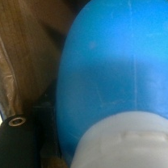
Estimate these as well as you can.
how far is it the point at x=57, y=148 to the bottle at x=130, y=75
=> 4.8 centimeters
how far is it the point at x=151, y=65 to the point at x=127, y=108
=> 1.8 centimeters
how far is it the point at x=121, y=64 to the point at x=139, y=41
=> 1.1 centimeters
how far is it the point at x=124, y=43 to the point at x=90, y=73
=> 1.6 centimeters
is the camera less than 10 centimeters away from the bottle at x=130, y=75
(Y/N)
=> Y
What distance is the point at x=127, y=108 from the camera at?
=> 6.3 centimeters
